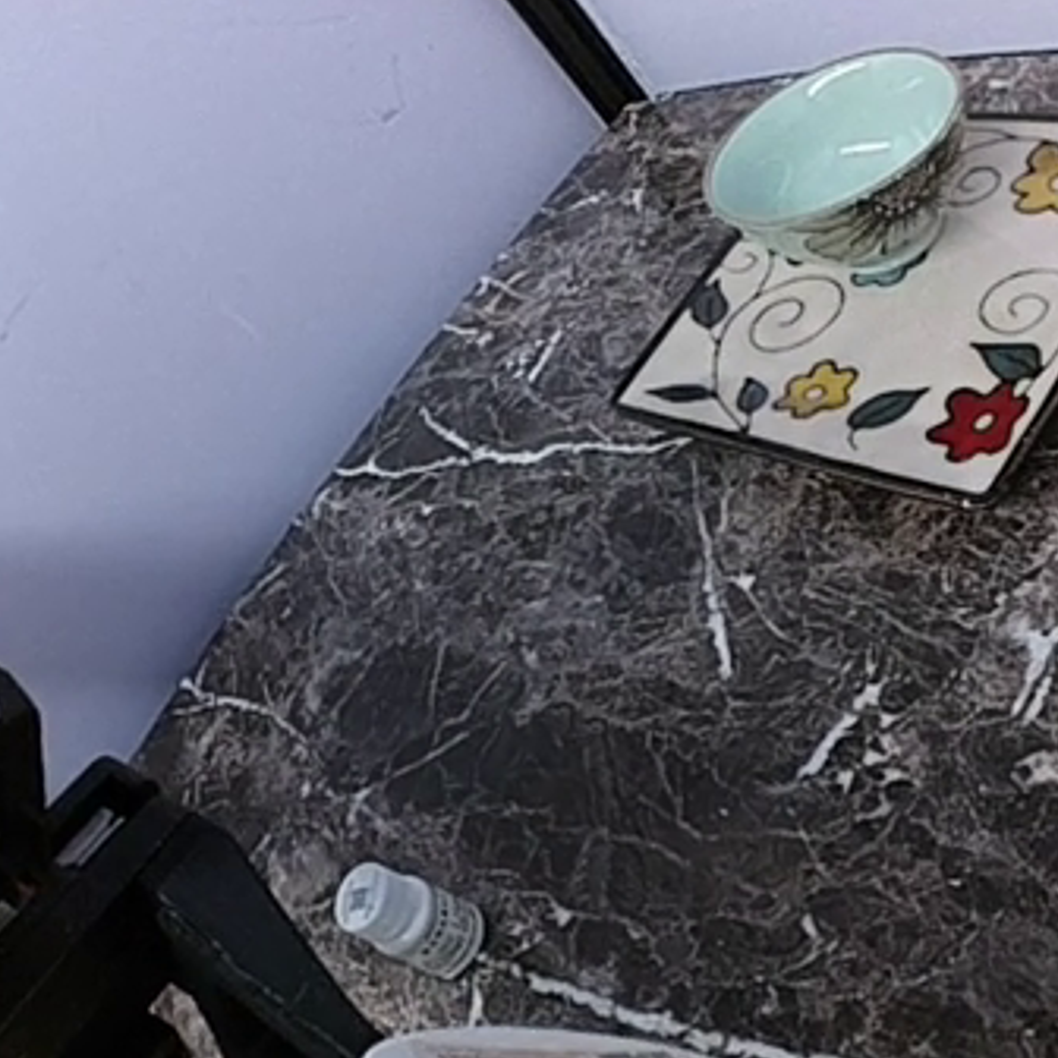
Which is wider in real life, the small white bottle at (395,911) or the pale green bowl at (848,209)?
pale green bowl
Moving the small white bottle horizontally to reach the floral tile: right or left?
right
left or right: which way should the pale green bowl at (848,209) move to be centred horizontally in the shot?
left
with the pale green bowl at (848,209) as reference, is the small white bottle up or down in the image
down
